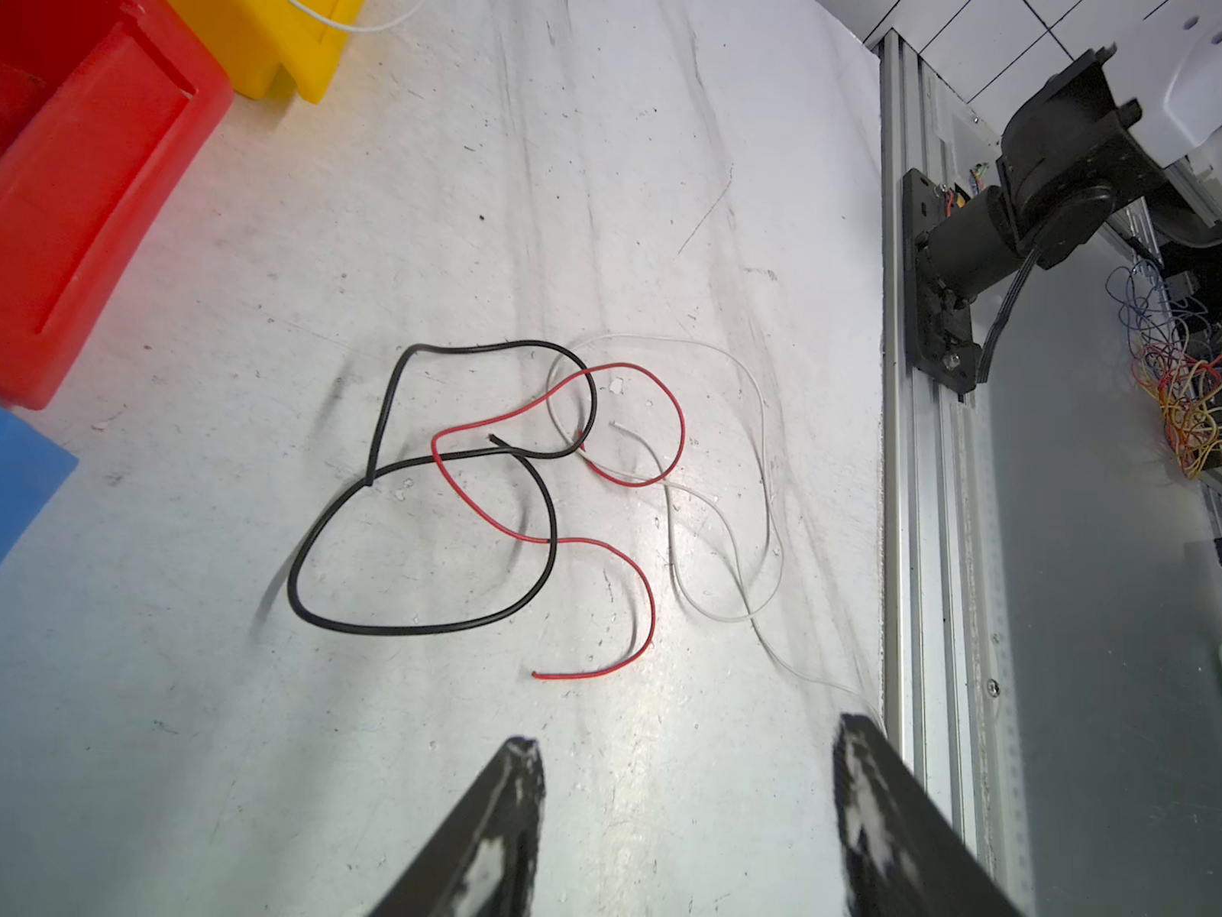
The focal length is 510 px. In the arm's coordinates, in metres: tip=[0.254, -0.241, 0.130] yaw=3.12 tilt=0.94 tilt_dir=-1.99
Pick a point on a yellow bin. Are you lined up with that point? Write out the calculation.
Yellow bin: at (259, 36)
Going straight down, the gripper lands at: (514, 712)
Gap right in the picture ≈ -0.114 m
Gap up in the picture ≈ 0.195 m
Picture right, in the arm's axes = (cos(yaw), sin(yaw)) = (cos(3.12), sin(3.12)) = (-1.000, 0.022)
Picture up, in the arm's axes = (-sin(yaw), cos(yaw)) = (-0.022, -1.000)
Move = gap right × picture right + gap up × picture up = -0.114 × (-1.000, 0.022) + 0.195 × (-0.022, -1.000) = (0.110, -0.198) m
Goal = tip + move = (0.254, -0.241) + (0.110, -0.198) = (0.364, -0.439) m
Distance to move = √(0.110² + (-0.198)²) = 0.227 m
Lined up (within 0.02 m)? 0.227 ≥ 0.02, so no
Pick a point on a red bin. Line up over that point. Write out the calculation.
Red bin: at (65, 103)
Going straight down, the gripper lands at: (514, 712)
Gap right in the picture ≈ -0.143 m
Gap up in the picture ≈ 0.142 m
Picture right, in the arm's axes = (cos(yaw), sin(yaw)) = (cos(3.12), sin(3.12)) = (-1.000, 0.022)
Picture up, in the arm's axes = (-sin(yaw), cos(yaw)) = (-0.022, -1.000)
Move = gap right × picture right + gap up × picture up = -0.143 × (-1.000, 0.022) + 0.142 × (-0.022, -1.000) = (0.140, -0.145) m
Goal = tip + move = (0.254, -0.241) + (0.140, -0.145) = (0.394, -0.386) m
Distance to move = √(0.140² + (-0.145)²) = 0.202 m
Lined up to begin with (within 0.02 m)? 0.202 ≥ 0.02, so no
